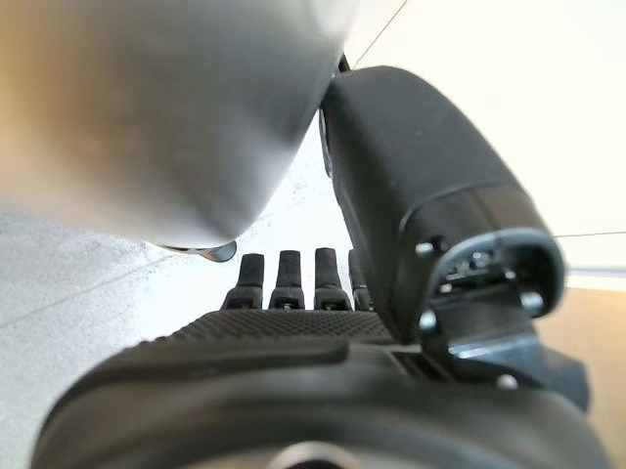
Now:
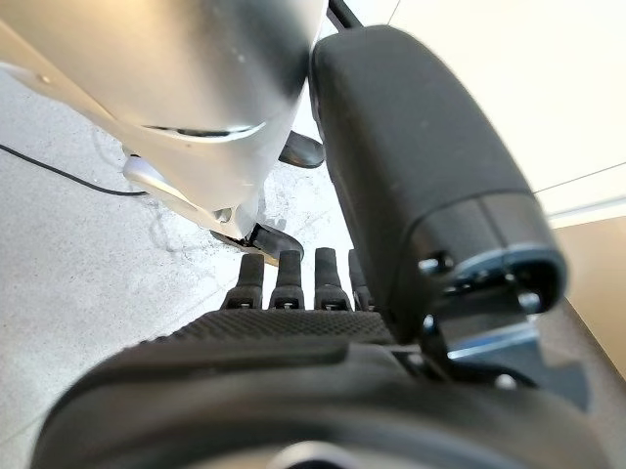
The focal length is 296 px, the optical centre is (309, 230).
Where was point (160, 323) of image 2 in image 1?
[69, 290]
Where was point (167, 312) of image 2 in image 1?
[79, 280]
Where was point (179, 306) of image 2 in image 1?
[93, 277]
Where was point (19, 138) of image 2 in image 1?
out of view
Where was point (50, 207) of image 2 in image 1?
out of view
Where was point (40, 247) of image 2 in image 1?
out of view
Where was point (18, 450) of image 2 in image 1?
out of view
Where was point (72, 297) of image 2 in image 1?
out of view
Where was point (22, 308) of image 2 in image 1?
out of view
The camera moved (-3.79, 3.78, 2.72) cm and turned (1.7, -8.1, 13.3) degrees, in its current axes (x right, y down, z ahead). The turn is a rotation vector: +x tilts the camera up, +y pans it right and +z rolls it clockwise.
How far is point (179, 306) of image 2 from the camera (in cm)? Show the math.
Same point in image 1: (93, 277)
Lens distortion: small
With the camera's turn undone = (93, 277) rotated by (-1.7, 8.1, -13.3) degrees = (166, 322)
Disparity in y = 322 - 306 = 16 px
Pixels from centre = 322 - 230 = 92 px
Depth = (focal length * move down - pixels from centre * move ahead) / disparity = (296 * 3.78 - 92 * 2.72) / 16 = (1118.88 - 250.24) / 16 = 868.64 / 16 = 54.3 cm
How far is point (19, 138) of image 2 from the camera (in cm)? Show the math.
Same point in image 1: out of view, so can't triangulate
Depth: about 54.4 cm
